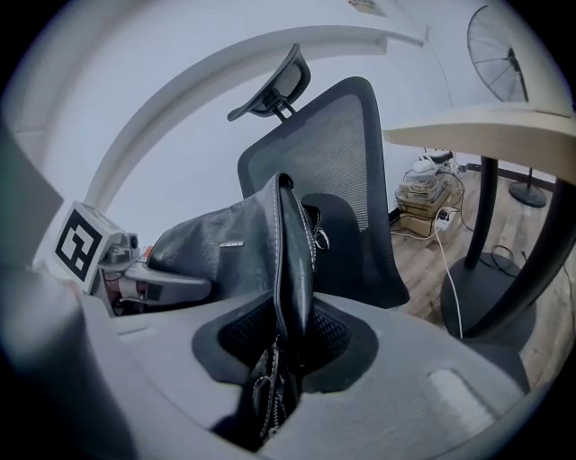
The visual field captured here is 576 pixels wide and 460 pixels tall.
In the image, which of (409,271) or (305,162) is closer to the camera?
(305,162)

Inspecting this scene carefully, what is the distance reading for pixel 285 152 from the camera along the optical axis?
1.229 ft

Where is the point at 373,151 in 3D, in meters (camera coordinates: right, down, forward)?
(0.164, -0.149, 0.217)

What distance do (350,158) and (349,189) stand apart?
0.221 ft

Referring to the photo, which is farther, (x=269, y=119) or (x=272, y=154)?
(x=269, y=119)

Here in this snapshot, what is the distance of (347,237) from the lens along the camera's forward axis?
0.861 feet

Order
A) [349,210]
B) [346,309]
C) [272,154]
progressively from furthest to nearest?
[272,154], [349,210], [346,309]

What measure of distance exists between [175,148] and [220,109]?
32.7cm

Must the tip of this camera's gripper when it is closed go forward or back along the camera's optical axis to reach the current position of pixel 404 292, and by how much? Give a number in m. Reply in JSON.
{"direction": "forward", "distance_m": 0.103}

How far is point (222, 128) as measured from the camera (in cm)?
57.4

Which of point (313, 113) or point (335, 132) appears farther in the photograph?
point (313, 113)

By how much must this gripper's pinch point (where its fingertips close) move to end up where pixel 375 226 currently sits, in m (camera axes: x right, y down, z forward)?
(0.166, -0.056, 0.118)

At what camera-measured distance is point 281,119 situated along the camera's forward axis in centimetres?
40.0

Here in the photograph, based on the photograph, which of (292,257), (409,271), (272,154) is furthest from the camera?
(409,271)

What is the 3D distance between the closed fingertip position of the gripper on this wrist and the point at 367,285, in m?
0.231

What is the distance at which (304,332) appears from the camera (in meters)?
0.079

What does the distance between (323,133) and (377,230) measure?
0.261 metres

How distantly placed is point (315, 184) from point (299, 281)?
0.868 feet

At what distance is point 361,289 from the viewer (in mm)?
260

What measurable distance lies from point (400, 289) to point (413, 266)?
0.619 meters

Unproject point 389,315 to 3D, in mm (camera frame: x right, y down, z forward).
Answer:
(55, 48, 56)

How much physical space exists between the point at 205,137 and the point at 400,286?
0.962m

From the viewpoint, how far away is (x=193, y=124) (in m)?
0.532

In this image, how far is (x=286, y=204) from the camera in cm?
11.0

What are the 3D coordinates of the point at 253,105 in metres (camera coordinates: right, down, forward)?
(-0.110, -0.379, 0.327)

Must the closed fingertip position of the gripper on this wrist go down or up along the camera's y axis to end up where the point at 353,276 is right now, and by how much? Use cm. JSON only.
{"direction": "down", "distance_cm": 5.0}

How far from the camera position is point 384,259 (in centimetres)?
21.7
